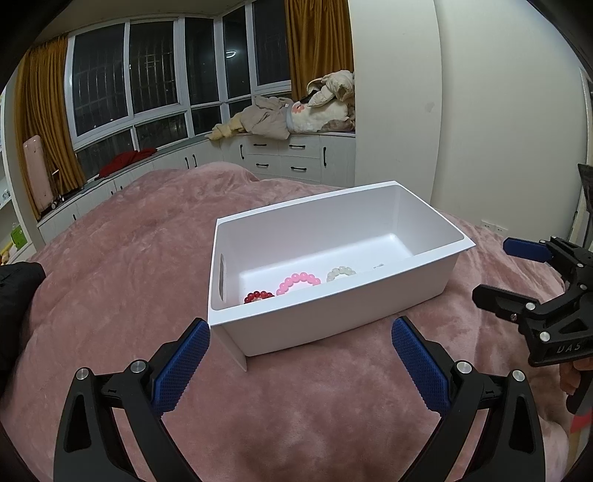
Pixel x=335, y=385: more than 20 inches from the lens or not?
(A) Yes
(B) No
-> B
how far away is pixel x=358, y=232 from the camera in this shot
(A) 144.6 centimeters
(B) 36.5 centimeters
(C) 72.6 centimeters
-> B
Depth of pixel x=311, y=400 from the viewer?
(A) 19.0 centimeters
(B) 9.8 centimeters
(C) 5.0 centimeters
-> A
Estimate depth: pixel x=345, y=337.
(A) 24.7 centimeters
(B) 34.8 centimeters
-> A
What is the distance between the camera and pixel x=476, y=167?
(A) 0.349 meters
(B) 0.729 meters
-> B
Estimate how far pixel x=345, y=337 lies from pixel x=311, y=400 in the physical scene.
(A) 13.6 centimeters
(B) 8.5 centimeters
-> B
